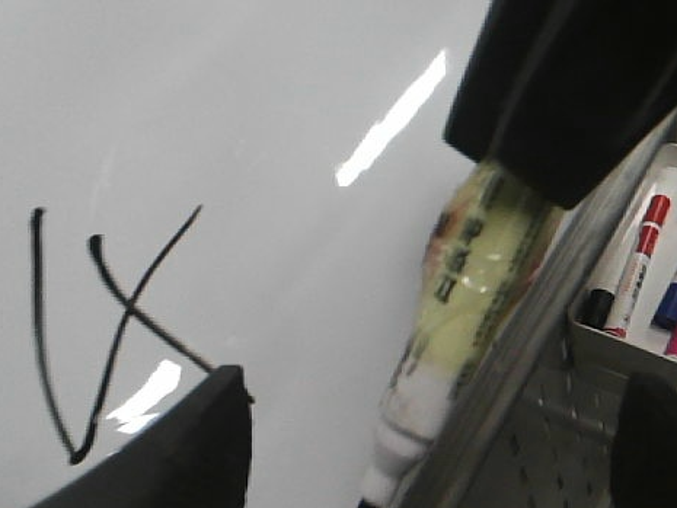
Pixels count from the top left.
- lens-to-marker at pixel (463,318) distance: 0.156 metres
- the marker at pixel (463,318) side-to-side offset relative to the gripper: 0.007 metres to the right
